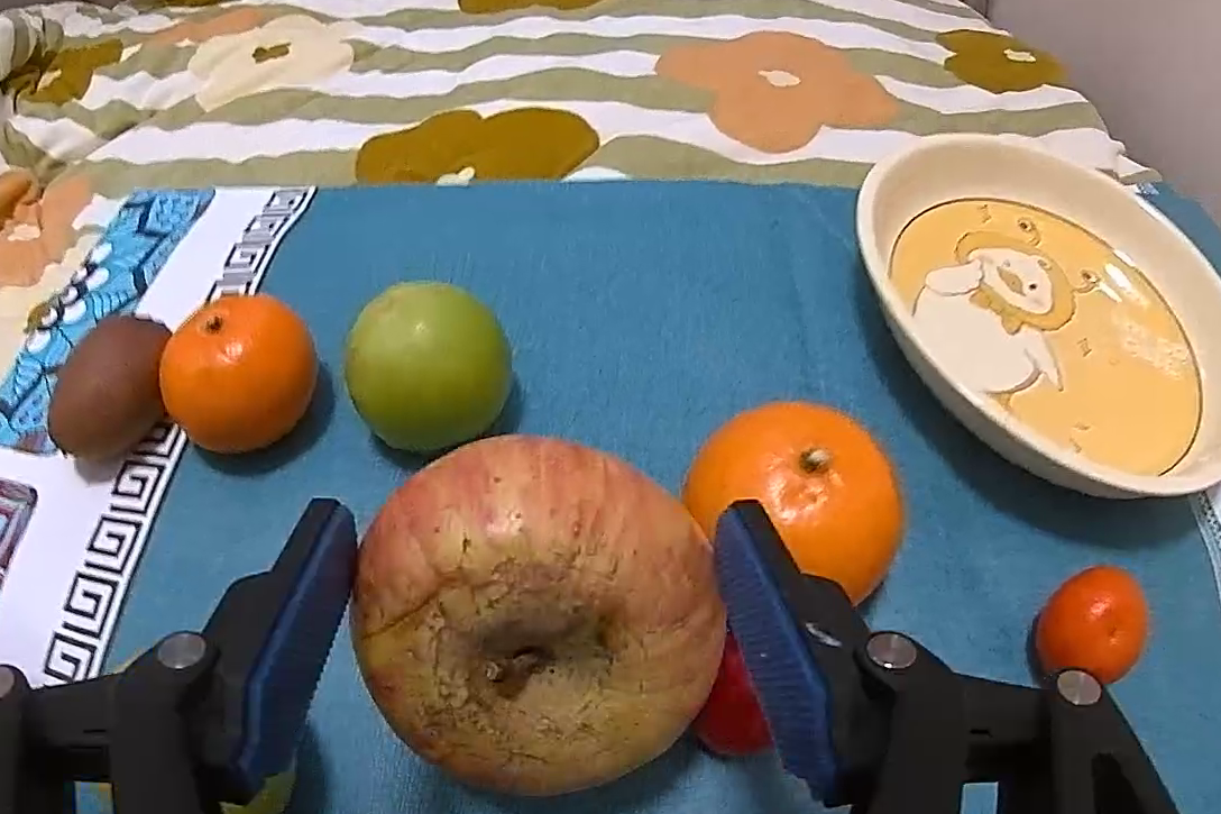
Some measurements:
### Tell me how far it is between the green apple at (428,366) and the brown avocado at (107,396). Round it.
12 cm

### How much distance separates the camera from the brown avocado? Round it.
21 cm

